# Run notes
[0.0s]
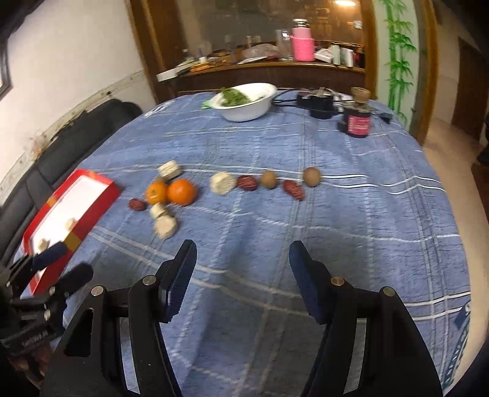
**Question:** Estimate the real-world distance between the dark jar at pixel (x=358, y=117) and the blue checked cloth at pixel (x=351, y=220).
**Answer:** It comes to 204 millimetres.

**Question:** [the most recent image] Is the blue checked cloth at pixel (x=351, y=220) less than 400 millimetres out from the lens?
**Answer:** yes

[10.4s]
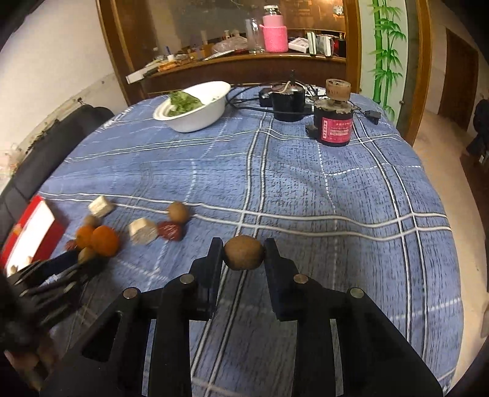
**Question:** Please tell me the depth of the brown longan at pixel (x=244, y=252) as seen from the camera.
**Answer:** Roughly 105 millimetres.

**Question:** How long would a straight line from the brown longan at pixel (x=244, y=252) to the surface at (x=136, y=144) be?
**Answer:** Looks like 356 millimetres.

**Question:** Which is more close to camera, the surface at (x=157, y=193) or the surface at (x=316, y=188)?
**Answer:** The surface at (x=316, y=188) is closest.

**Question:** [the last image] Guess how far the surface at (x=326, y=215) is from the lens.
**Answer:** The camera is 158 millimetres from the surface at (x=326, y=215).

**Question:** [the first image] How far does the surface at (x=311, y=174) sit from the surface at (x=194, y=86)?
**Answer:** It comes to 1003 millimetres.

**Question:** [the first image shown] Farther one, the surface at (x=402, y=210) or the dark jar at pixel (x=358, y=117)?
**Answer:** The farther one is the dark jar at pixel (x=358, y=117).

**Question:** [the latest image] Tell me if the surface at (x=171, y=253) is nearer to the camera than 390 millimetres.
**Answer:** yes

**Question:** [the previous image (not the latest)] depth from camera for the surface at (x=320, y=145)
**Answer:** The surface at (x=320, y=145) sits about 251 millimetres away.

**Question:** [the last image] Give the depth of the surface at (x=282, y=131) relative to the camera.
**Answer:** 273 millimetres from the camera.

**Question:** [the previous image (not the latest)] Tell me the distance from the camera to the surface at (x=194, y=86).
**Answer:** Maybe 916 millimetres.

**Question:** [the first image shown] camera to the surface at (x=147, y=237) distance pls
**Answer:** Close to 207 millimetres.

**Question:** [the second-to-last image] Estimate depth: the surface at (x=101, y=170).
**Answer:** Roughly 380 millimetres from the viewpoint.

